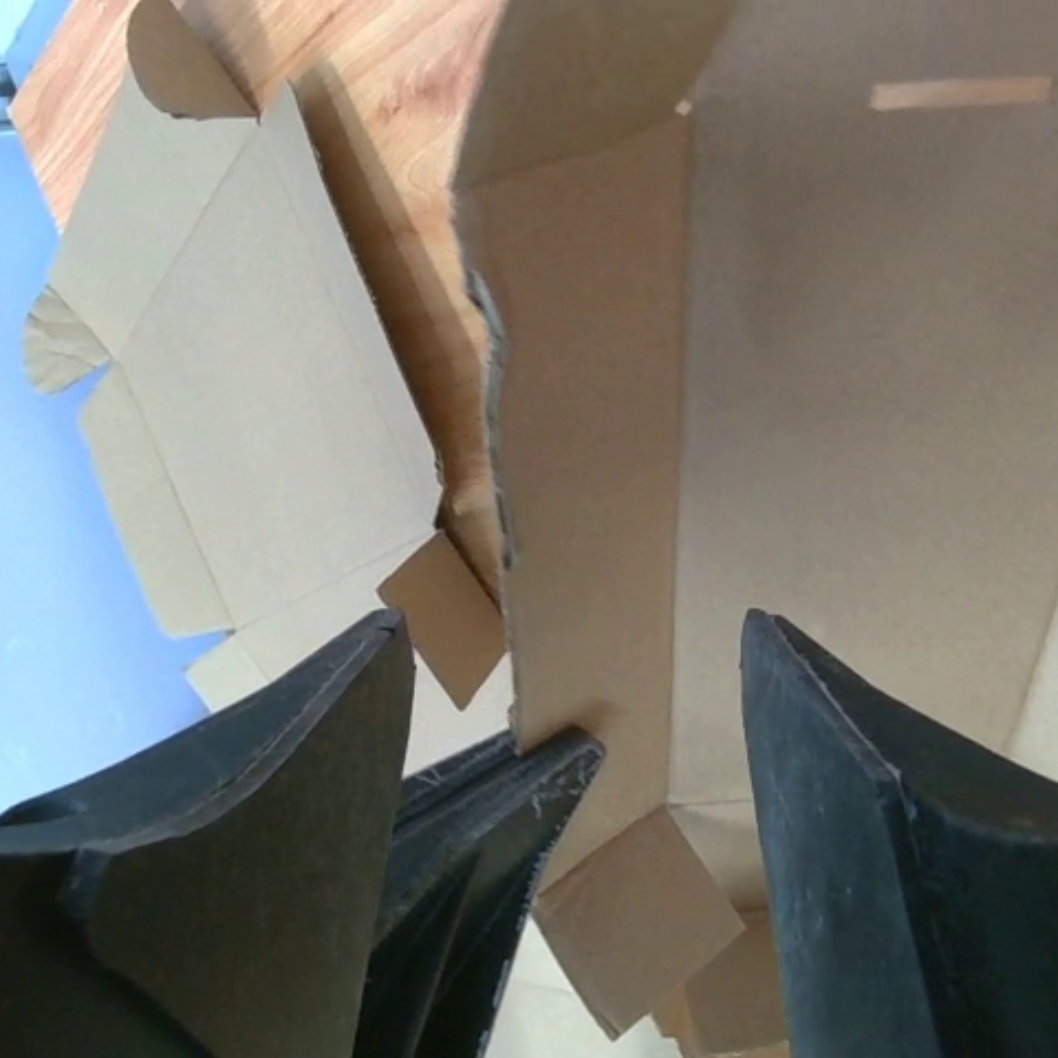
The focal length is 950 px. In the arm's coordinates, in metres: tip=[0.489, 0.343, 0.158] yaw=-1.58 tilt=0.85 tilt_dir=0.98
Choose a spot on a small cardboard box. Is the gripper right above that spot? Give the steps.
Small cardboard box: at (256, 439)
Spot straight below the gripper: (761, 512)
Offset right in the picture ≈ -0.339 m
Offset up in the picture ≈ -0.088 m (measured parallel to the ground, though from here the point appears above the landing spot)
Picture right, in the arm's axes = (cos(yaw), sin(yaw)) = (cos(-1.58), sin(-1.58)) = (-0.009, -1.000)
Picture up, in the arm's axes = (-sin(yaw), cos(yaw)) = (1.000, -0.009)
Move = offset right · picture right + offset up · picture up = -0.339 · (-0.009, -1.000) + (-0.088) · (1.000, -0.009) = (-0.085, 0.340) m
Goal = tip + move = (0.489, 0.343) + (-0.085, 0.340) = (0.404, 0.683) m
Distance to move = √((-0.085)² + 0.340²) = 0.350 m
Lined up (within 0.02 m)? 0.350 ≥ 0.02, so no
